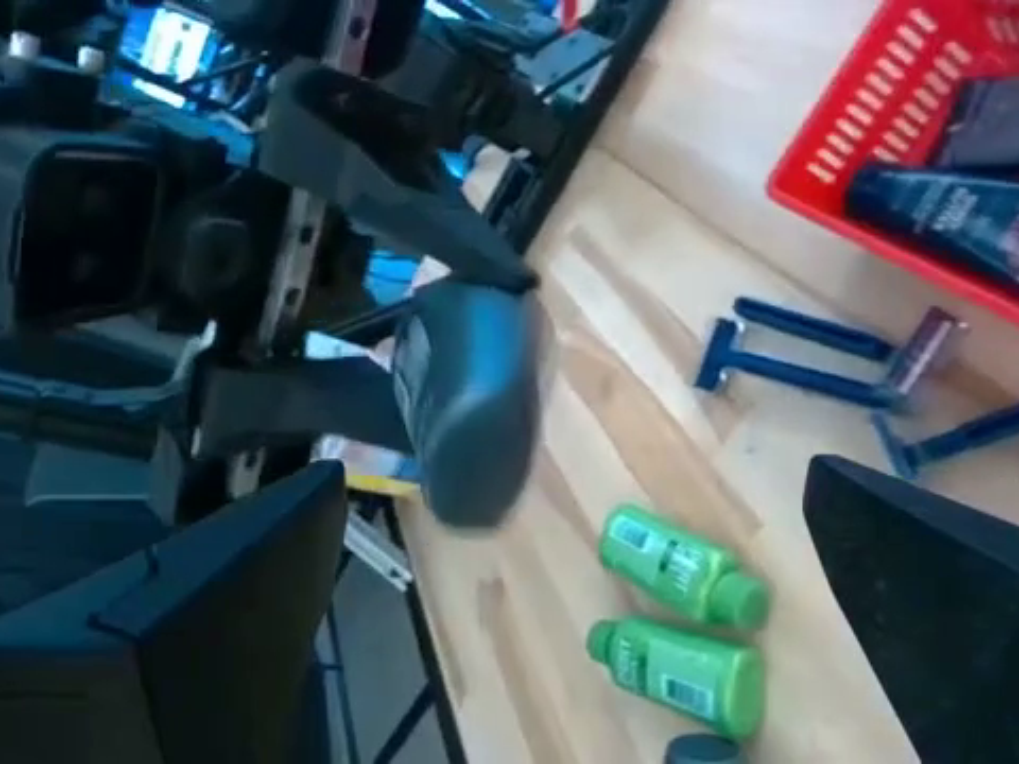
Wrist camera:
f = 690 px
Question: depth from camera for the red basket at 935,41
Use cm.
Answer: Maybe 29.1 cm.

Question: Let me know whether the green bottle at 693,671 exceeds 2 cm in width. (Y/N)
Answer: Y

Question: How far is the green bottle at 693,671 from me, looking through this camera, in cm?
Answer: The camera is 30.9 cm from the green bottle at 693,671.

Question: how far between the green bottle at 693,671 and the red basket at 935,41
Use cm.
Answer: Best guess: 29.3 cm.

